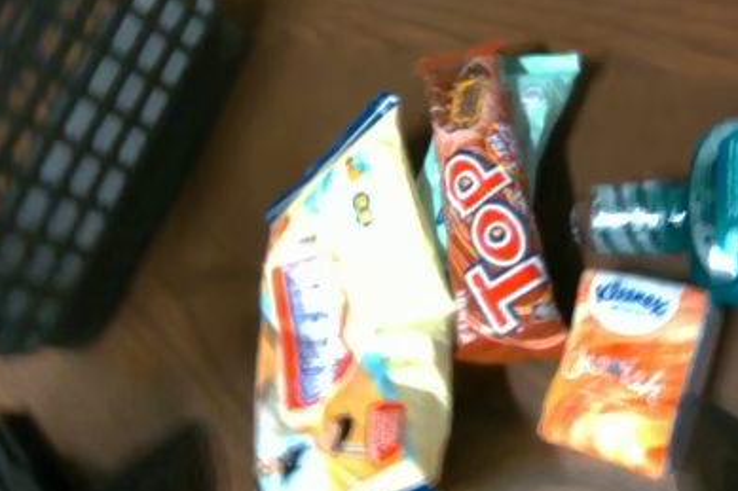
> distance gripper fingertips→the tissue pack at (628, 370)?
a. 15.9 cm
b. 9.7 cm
a
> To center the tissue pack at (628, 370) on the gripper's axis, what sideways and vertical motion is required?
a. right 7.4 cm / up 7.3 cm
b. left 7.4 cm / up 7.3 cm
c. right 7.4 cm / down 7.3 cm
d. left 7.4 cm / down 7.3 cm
c
